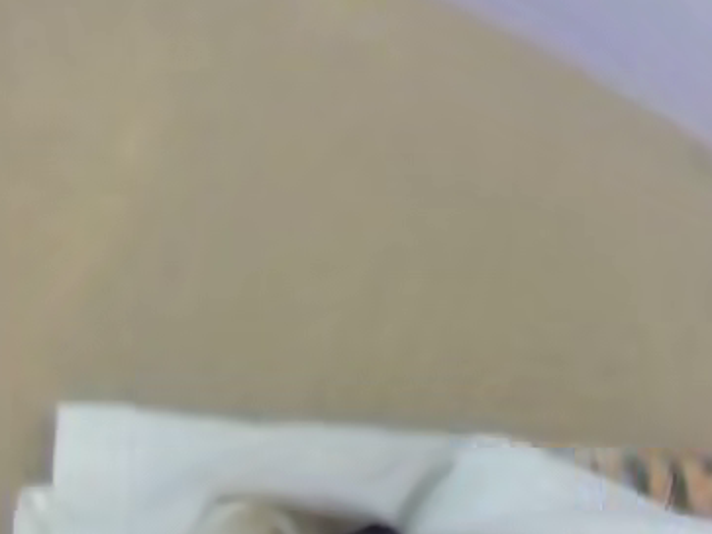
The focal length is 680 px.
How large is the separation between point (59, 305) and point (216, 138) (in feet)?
0.361

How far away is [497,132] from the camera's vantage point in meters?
0.389

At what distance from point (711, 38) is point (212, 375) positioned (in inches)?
19.76

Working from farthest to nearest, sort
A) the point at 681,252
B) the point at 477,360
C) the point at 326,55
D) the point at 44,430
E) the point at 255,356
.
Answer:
the point at 681,252 > the point at 326,55 > the point at 477,360 > the point at 255,356 > the point at 44,430

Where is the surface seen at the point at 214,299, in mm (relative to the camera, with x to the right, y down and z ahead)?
(-60, 13, 285)

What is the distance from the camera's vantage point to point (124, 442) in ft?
0.808

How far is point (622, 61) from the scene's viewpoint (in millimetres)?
562

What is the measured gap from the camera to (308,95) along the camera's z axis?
348 millimetres

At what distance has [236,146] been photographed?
0.320 m

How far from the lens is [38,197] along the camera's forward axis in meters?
0.274

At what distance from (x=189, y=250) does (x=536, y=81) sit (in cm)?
25.9

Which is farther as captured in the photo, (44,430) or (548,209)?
(548,209)

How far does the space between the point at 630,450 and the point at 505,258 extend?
0.125m

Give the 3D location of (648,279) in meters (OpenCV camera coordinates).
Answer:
(0.179, 0.004, 0.390)

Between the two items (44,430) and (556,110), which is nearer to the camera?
(44,430)

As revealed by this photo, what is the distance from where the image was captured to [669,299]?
1.287ft

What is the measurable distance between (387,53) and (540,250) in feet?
0.470

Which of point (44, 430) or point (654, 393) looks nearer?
point (44, 430)

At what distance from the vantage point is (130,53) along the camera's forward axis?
1.049ft

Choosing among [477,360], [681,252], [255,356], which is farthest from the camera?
[681,252]

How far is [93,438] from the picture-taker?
242mm

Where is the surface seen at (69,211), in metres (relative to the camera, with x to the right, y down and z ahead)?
(-0.125, -0.027, 0.277)

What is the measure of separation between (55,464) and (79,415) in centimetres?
2.2
